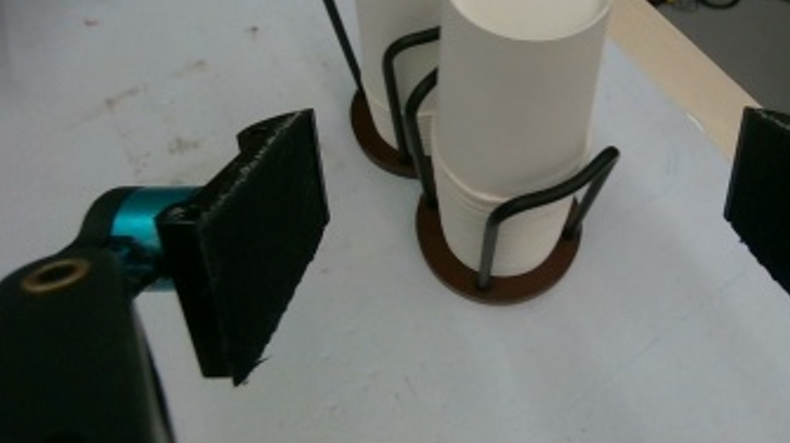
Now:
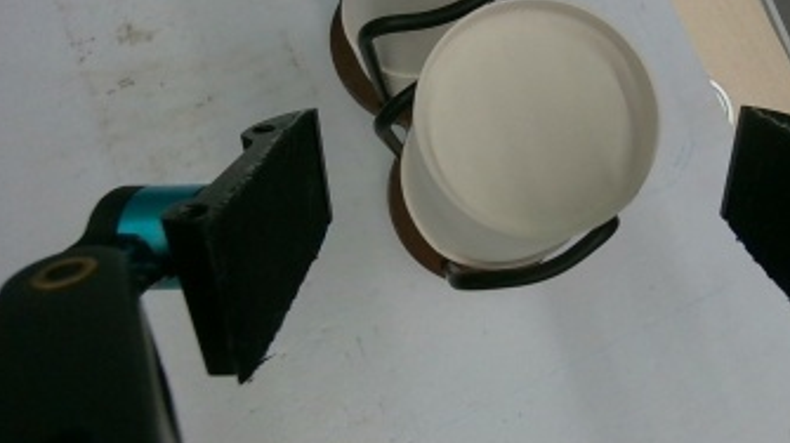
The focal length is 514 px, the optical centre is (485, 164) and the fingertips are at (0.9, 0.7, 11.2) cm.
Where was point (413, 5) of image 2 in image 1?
[420, 26]
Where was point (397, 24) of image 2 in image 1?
[409, 41]
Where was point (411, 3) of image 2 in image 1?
[418, 24]
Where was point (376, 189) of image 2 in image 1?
[404, 236]
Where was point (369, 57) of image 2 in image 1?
[389, 80]
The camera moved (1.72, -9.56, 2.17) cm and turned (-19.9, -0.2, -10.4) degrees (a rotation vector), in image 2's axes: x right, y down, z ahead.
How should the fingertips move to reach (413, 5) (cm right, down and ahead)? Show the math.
In image 1: (420, 26)
Lens distortion: small
Without the rotation = (420, 26) rotated by (19.9, 0.2, 10.4) degrees = (459, -206)
Disparity in y = -206 - 5 = -211 px
Pixels from centre = -206 - 164 = -370 px
Depth = (focal length × move down - pixels from centre × move ahead) / disparity = (514 × (-9.56) - (-370) × 2.17) / (-211) = (-4913.84 - (-802.9)) / (-211) = -4110.94 / (-211) = 19.5 cm
Right of the camera = (x - centre x) × depth / focal length = (413 - 485) × 19.5 / 514 = -2.7 cm
Down from the camera = (y - centre y) × depth / focal length = (5 - 164) × 19.5 / 514 = -6.0 cm
Offset = (right, down, depth) - fingertips = (-2.7, -6.0, 19.5) - (0.9, 0.7, 11.2) = (-3.6, -6.7, 8.3) cm
Would the fingertips close on that exact spot? no
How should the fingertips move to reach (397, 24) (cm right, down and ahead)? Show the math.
In image 1: (409, 41)
Lens distortion: small
Without the rotation = (409, 41) rotated by (19.9, 0.2, 10.4) degrees = (444, -188)
Disparity in y = -188 - 24 = -212 px
Pixels from centre = -188 - 164 = -352 px
Depth = (focal length × move down - pixels from centre × move ahead) / disparity = (514 × (-9.56) - (-352) × 2.17) / (-212) = (-4913.84 - (-763.84)) / (-212) = -4150 / (-212) = 19.6 cm
Right of the camera = (x - centre x) × depth / focal length = (397 - 485) × 19.6 / 514 = -3.4 cm
Down from the camera = (y - centre y) × depth / focal length = (24 - 164) × 19.6 / 514 = -5.3 cm
Offset = (right, down, depth) - fingertips = (-3.4, -5.3, 19.6) - (0.9, 0.7, 11.2) = (-4.3, -6.0, 8.4) cm
Would the fingertips close on that exact spot? no
